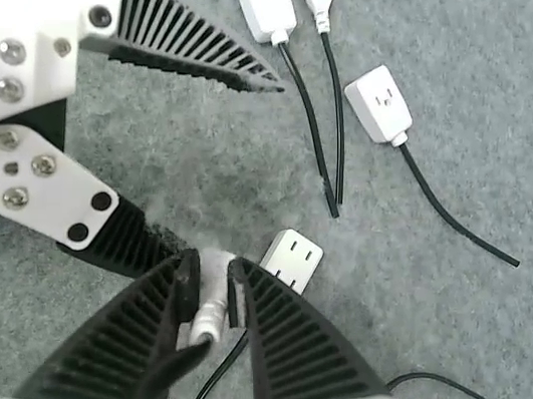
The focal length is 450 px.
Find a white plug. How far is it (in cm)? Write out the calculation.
Pixel: (291, 259)
Edge pixels: (271, 245), (313, 273)
Apparent size = sqrt((313 - 271)^2 + (273 - 245)^2) = 50 px
True size: about 3.3 cm
Depth = focal length * true size / apparent size = 450 * 3.3 / 50 = 29.7 cm
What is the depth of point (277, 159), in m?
0.317
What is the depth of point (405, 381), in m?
0.324
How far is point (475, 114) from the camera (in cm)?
37.3
